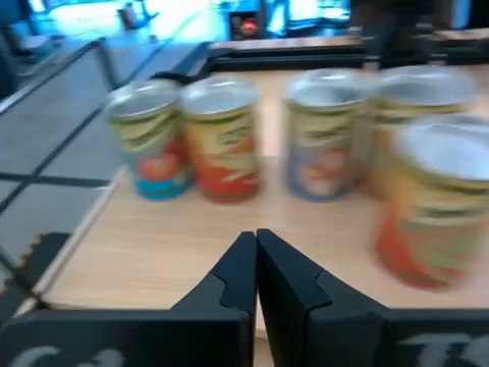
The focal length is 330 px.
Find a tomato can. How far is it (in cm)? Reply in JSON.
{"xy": [463, 159], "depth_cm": 17.6}
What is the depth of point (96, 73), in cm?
309.4
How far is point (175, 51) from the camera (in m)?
3.19
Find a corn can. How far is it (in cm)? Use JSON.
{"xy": [420, 91], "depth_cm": 24.0}
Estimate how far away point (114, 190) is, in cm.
35.3
